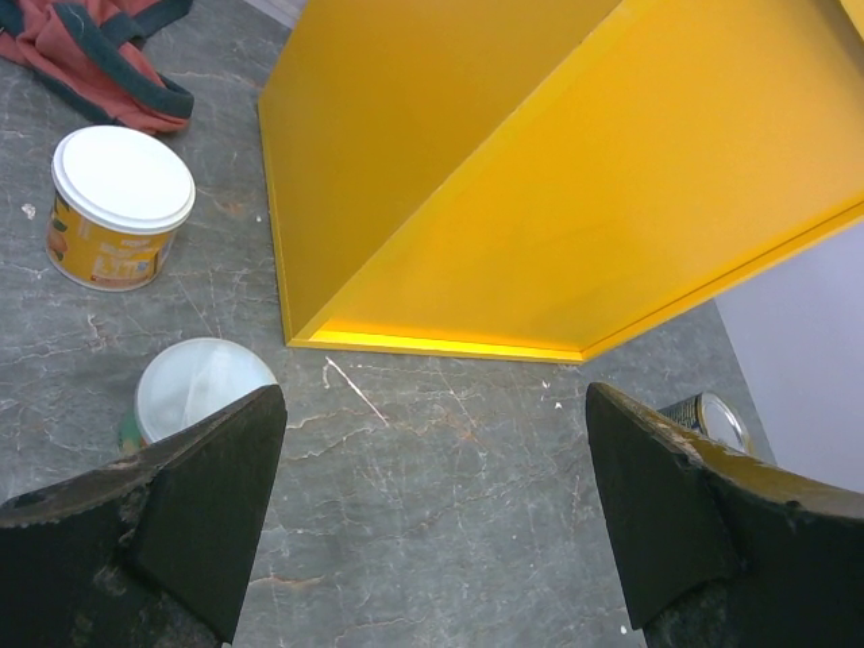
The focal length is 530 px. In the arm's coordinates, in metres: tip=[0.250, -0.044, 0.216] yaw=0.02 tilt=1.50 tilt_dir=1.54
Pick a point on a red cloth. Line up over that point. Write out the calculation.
Red cloth: at (78, 50)
Where the gripper would land: (210, 534)
Error right in the picture ≈ -0.156 m
Error up in the picture ≈ 0.254 m
Picture right, in the arm's axes = (cos(yaw), sin(yaw)) = (cos(0.02), sin(0.02)) = (1.000, 0.020)
Picture up, in the arm's axes = (-sin(yaw), cos(yaw)) = (-0.020, 1.000)
Move = error right × picture right + error up × picture up = -0.156 × (1.000, 0.020) + 0.254 × (-0.020, 1.000) = (-0.161, 0.251) m
Goal = tip + move = (0.250, -0.044) + (-0.161, 0.251) = (0.089, 0.207) m
Distance to move = √((-0.161)² + 0.251²) = 0.298 m
Lined up to begin with (within 0.02 m)? 0.298 ≥ 0.02, so no
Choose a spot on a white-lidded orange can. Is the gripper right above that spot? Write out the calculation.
White-lidded orange can: at (124, 199)
Where the gripper would land: (210, 534)
Error right in the picture ≈ -0.098 m
Error up in the picture ≈ 0.138 m
Picture right, in the arm's axes = (cos(yaw), sin(yaw)) = (cos(0.02), sin(0.02)) = (1.000, 0.020)
Picture up, in the arm's axes = (-sin(yaw), cos(yaw)) = (-0.020, 1.000)
Move = error right × picture right + error up × picture up = -0.098 × (1.000, 0.020) + 0.138 × (-0.020, 1.000) = (-0.101, 0.136) m
Goal = tip + move = (0.250, -0.044) + (-0.101, 0.136) = (0.149, 0.092) m
Distance to move = √((-0.101)² + 0.136²) = 0.169 m
Lined up (within 0.02 m)? 0.169 ≥ 0.02, so no
